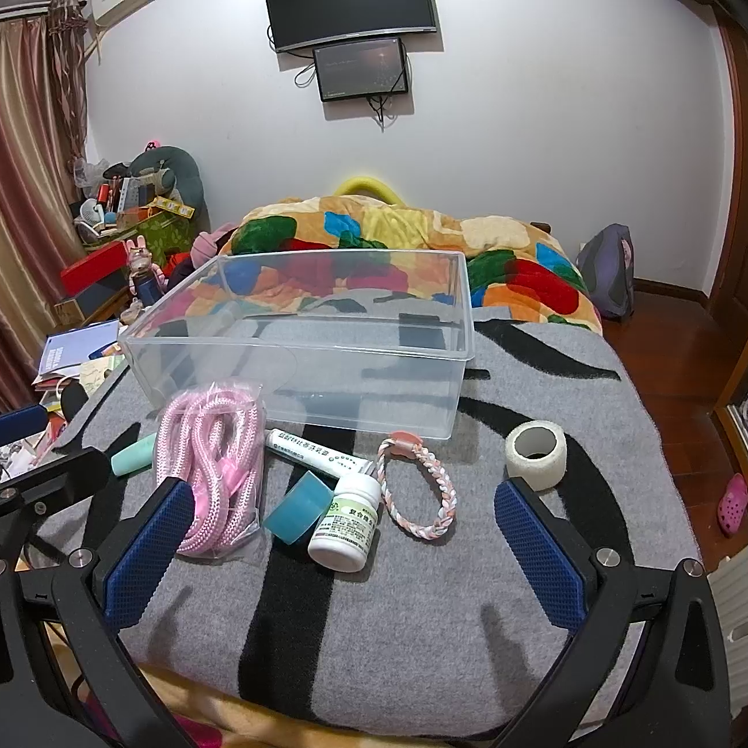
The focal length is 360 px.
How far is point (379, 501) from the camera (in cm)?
18.1
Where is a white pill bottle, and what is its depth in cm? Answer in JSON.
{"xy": [348, 523], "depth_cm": 16.0}
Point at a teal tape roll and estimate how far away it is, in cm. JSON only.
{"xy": [296, 509], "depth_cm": 16.4}
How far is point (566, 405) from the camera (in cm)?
22.7
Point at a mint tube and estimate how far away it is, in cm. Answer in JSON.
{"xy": [132, 454], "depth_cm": 23.0}
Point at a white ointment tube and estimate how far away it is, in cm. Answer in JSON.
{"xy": [310, 454], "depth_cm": 21.7}
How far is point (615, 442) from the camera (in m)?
0.193
